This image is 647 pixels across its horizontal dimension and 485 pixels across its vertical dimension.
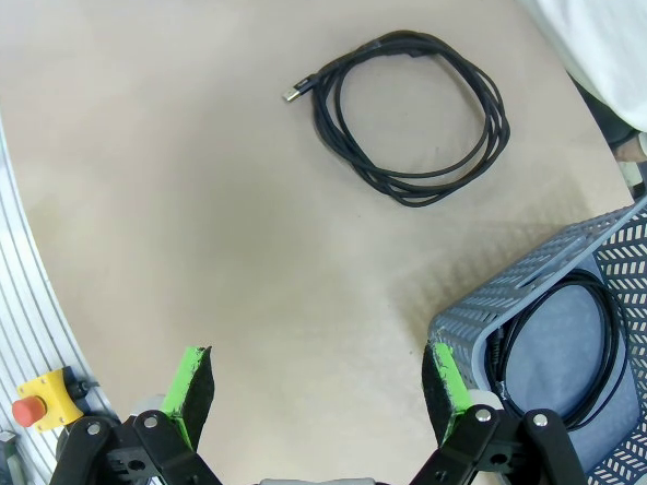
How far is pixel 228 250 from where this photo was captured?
0.339 metres

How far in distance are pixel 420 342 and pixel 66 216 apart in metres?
0.361

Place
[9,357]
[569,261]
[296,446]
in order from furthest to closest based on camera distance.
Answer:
[9,357], [296,446], [569,261]

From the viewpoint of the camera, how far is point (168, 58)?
1.141ft

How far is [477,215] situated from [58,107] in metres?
0.444

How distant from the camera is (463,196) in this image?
351 millimetres

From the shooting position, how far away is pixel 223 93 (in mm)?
348

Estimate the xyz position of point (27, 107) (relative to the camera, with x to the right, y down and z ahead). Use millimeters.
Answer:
(-333, -153, 339)

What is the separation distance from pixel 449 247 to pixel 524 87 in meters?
0.196

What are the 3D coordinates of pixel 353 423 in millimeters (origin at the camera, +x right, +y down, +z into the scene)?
(28, 165, 335)

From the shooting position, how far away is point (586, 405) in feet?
1.085

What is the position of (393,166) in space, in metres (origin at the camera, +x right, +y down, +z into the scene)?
(0.064, -0.069, 0.350)

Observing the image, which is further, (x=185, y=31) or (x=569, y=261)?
(x=185, y=31)

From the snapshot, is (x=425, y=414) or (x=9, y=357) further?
(x=9, y=357)

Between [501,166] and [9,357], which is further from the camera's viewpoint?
[9,357]

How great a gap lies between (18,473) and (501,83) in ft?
2.927

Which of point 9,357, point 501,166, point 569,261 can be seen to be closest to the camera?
point 569,261

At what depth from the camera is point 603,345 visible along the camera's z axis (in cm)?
34.5

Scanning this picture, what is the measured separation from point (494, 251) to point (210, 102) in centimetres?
30.2

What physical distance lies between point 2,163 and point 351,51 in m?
0.552

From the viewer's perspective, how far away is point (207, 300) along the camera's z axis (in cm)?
33.6

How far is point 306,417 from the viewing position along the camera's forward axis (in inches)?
13.13

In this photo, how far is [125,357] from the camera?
12.94 inches
